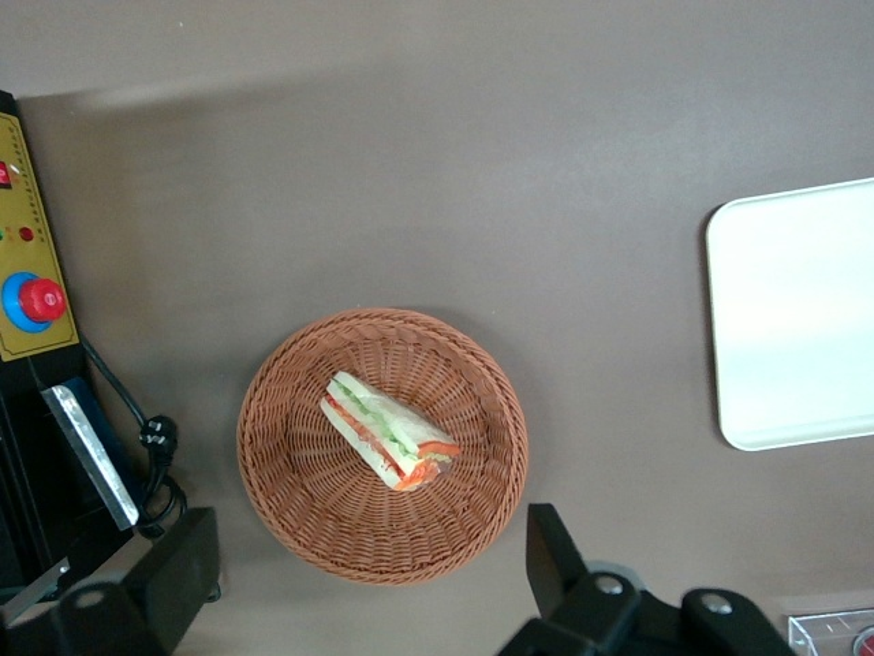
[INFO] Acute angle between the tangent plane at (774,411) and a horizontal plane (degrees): 0
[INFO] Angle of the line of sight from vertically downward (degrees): 9
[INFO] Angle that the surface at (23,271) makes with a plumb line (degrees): 0
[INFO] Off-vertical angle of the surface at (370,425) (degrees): 44
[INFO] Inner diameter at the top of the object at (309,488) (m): 0.258
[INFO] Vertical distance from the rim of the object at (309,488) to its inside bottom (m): 0.050
